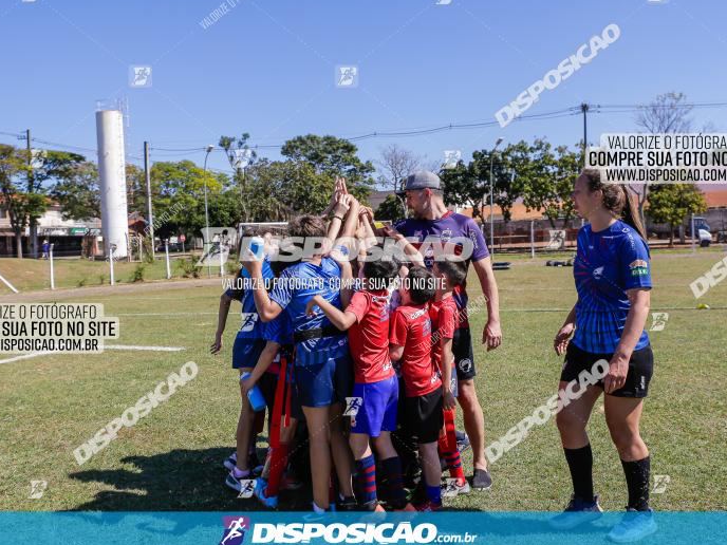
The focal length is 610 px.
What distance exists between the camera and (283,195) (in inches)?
1910

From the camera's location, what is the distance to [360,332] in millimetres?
3877

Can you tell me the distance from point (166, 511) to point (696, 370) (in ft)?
21.3

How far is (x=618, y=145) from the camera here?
23.6 m

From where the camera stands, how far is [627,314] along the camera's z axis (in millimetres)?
3616

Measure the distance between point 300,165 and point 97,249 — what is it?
2678 centimetres

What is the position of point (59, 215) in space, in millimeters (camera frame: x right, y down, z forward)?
(-32732, -6092, 65256)

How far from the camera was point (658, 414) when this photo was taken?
19.7ft

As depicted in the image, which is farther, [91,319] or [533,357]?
[91,319]

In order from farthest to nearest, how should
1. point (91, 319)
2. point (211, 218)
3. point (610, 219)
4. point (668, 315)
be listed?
point (211, 218)
point (91, 319)
point (668, 315)
point (610, 219)

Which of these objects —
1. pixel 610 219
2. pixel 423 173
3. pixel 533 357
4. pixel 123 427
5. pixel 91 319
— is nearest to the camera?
pixel 610 219

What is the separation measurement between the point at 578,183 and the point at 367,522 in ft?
8.11

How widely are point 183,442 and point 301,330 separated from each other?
2476 millimetres

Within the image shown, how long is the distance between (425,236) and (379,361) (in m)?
1.16

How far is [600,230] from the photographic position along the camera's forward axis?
145 inches

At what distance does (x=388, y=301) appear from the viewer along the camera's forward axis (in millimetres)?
3918

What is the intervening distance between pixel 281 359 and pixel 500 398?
3.17 metres

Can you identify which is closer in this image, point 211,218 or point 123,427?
point 123,427

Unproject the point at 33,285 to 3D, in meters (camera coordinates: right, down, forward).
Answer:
(-14.94, 0.60, 27.40)

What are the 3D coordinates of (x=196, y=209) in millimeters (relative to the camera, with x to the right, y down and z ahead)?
(-19163, -7193, 69690)

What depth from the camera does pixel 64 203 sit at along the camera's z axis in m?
55.2

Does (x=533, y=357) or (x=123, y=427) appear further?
(x=533, y=357)

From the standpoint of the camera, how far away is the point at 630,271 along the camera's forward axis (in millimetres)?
3496
